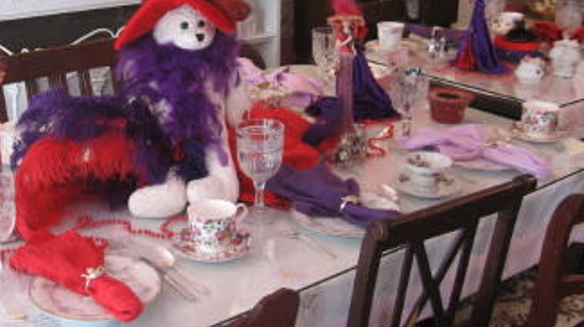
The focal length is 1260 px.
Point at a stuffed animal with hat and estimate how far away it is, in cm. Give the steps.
Location: (142, 115)
Edges: (26, 238), (247, 4)
Span in the image = √((247 - 26)² + (238 - 4)²) = 322 px
Real span ≈ 62.2 cm
Depth = focal length · real span / span in the image = 1260 · 62.2 / 322 = 243.4 cm
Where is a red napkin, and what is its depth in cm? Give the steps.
Location: (78, 270)
Edges: (27, 241), (141, 306)
Span in the image = √((141 - 27)² + (306 - 241)²) = 131 px
Real span ≈ 22.4 cm
Depth = focal length · real span / span in the image = 1260 · 22.4 / 131 = 215.5 cm
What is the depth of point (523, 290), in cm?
275.6
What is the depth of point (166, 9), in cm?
242.0
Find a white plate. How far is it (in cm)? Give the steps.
Location: (87, 304)
Edges: (36, 304), (159, 275)
Span in the image = √((159 - 36)² + (304 - 275)²) = 126 px
Real span ≈ 21.3 cm
Depth = focal length · real span / span in the image = 1260 · 21.3 / 126 = 213.0 cm
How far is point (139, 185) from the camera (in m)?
2.46
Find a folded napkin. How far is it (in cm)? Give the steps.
Location: (478, 148)
Edges: (401, 141), (548, 164)
Span in the image = √((548 - 401)² + (164 - 141)²) = 149 px
Real span ≈ 32.0 cm
Depth = focal length · real span / span in the image = 1260 · 32.0 / 149 = 270.6 cm
